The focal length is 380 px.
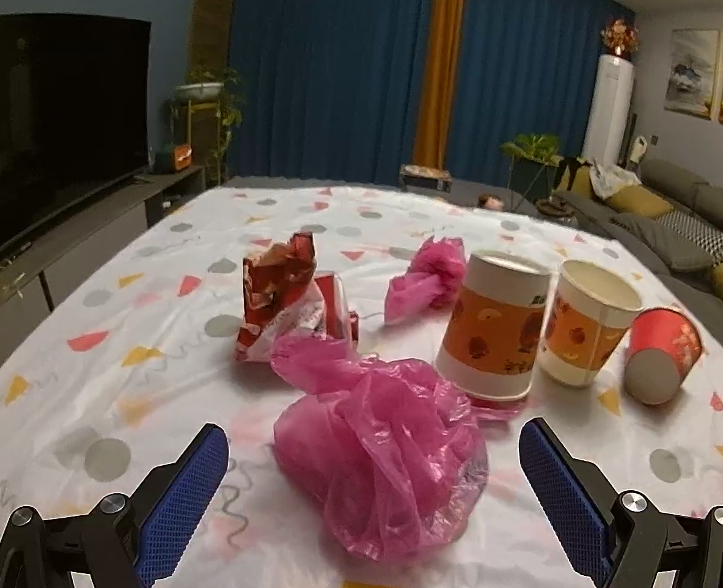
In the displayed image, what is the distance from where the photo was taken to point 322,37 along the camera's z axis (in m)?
2.603

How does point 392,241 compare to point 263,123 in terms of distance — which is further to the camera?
point 263,123

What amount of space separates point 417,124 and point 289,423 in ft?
10.578

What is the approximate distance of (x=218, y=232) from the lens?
1.436ft

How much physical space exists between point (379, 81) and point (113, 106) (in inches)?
86.16

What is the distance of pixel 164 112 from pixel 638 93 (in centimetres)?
382.1

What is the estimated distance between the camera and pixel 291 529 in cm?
14.6

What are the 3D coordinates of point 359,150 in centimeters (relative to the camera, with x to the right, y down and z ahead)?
(-2.3, -125.9, 310.3)

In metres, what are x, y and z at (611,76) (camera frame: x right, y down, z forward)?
(2.129, -1.969, 2.280)

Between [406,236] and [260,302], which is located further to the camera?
[406,236]

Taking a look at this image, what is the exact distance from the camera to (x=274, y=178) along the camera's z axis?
10.597 ft

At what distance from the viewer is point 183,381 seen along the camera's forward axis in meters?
0.221

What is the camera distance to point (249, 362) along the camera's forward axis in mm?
243

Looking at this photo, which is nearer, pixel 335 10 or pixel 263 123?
pixel 335 10

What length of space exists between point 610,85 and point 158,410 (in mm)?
3665

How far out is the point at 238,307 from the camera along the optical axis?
0.300m

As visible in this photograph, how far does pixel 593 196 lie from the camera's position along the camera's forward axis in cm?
231.3
